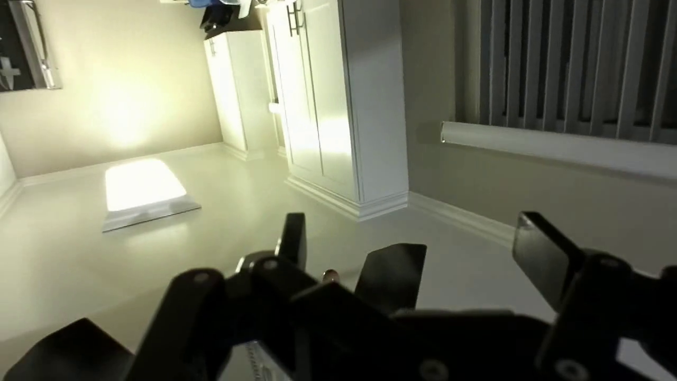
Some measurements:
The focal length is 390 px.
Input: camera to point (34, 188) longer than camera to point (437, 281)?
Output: Yep
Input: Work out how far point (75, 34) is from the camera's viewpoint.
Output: 3.49 metres
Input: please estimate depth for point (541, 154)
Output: 1.40 metres
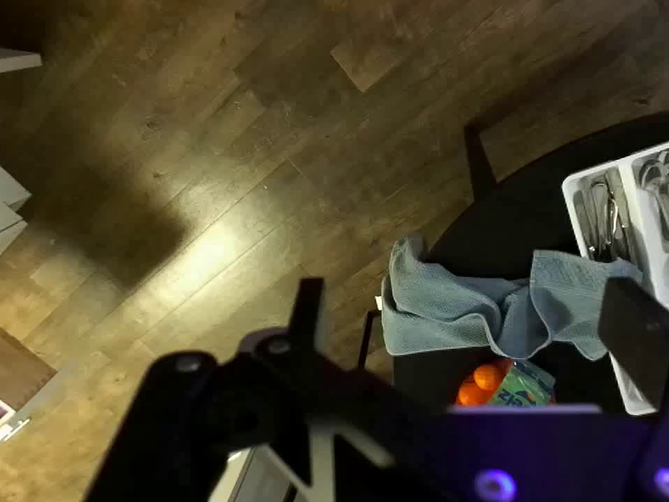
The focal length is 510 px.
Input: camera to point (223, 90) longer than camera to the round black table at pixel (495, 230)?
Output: Yep
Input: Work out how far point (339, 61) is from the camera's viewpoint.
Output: 1.56 metres
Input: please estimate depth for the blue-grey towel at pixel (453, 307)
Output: 0.96 metres
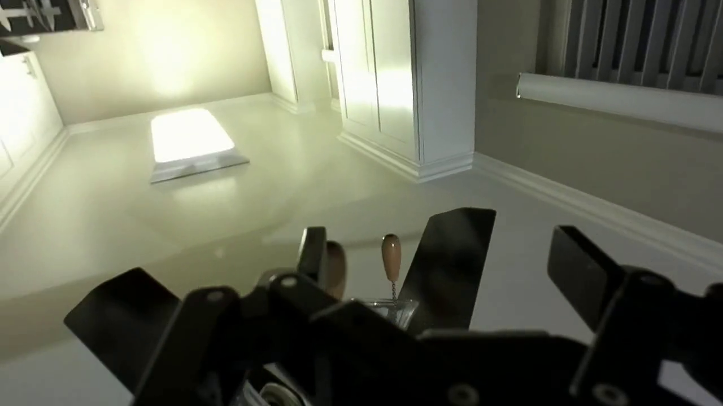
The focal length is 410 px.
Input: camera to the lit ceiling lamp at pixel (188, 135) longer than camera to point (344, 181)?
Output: Yep
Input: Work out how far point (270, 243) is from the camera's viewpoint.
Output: 1.55 metres
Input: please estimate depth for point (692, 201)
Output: 1.25 metres
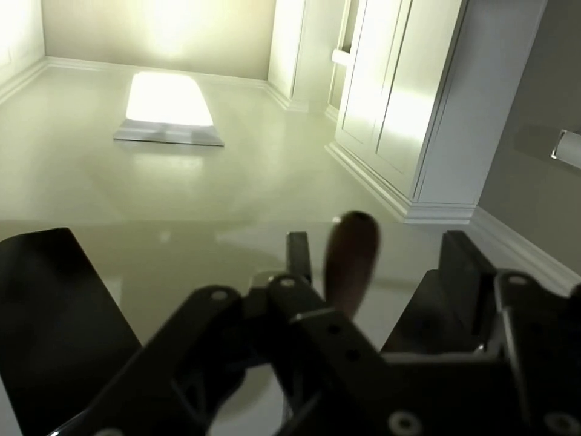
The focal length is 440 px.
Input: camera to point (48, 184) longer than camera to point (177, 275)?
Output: Yep
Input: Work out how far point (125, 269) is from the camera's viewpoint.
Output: 1.21 metres
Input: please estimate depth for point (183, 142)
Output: 2.36 metres
